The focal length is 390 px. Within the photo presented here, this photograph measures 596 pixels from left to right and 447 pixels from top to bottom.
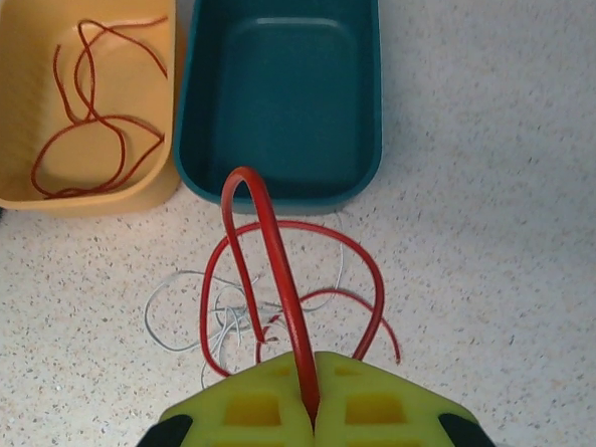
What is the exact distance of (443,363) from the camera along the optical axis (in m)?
0.32

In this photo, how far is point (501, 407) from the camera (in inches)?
12.01

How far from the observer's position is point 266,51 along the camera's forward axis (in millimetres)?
411

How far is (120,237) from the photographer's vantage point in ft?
1.18

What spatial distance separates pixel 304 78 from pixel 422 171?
0.15 m

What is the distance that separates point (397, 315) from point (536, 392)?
0.12 m

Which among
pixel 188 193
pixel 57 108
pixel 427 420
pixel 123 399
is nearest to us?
pixel 427 420

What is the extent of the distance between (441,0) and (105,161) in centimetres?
39.3

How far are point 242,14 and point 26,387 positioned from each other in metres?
0.40

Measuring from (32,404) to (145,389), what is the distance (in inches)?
3.61

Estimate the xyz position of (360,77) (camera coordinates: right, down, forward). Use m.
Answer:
(0.061, -0.143, 0.385)

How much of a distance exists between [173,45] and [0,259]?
24.7cm

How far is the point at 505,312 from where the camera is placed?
0.33m

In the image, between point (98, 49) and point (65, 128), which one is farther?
point (98, 49)

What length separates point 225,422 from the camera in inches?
2.58

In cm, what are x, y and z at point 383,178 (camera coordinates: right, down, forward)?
(8.0, -4.2, 36.7)

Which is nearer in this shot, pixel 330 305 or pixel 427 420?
pixel 427 420

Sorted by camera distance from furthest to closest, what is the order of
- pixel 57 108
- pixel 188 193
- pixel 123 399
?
pixel 57 108, pixel 188 193, pixel 123 399

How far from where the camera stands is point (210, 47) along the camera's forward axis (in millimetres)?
378

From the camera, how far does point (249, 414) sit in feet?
0.24

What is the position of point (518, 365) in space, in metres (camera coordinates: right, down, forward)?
(0.180, 0.116, 0.314)

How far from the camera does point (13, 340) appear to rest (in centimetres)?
33.7

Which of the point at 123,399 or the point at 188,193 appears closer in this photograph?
the point at 123,399
